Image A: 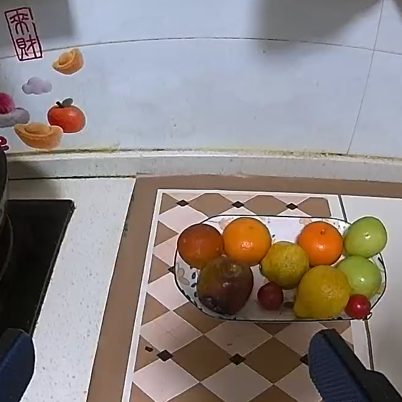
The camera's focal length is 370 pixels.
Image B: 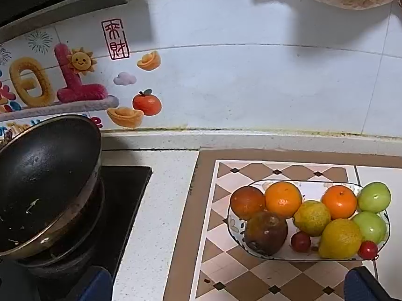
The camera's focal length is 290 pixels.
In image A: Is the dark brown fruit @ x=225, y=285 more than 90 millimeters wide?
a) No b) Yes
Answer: a
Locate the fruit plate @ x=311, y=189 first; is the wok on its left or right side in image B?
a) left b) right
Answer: a
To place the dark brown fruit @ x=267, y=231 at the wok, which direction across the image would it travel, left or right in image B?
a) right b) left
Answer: b
